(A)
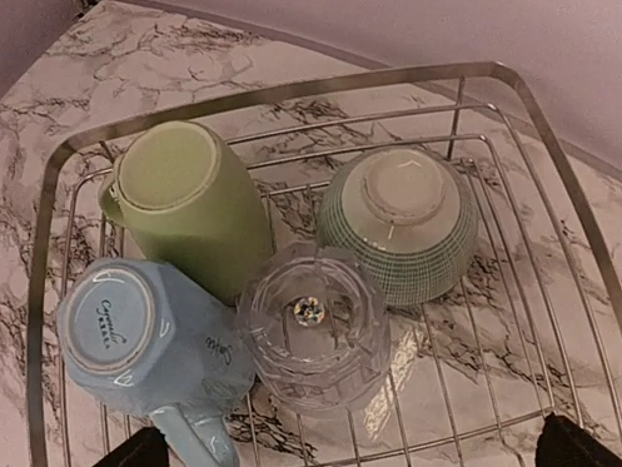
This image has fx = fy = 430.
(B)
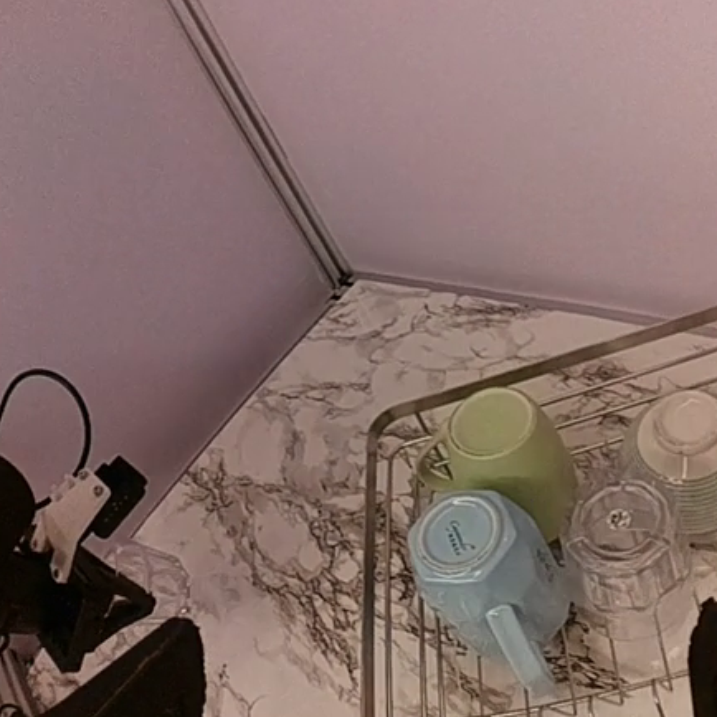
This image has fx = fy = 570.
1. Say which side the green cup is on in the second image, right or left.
right
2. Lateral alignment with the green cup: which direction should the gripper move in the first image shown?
left
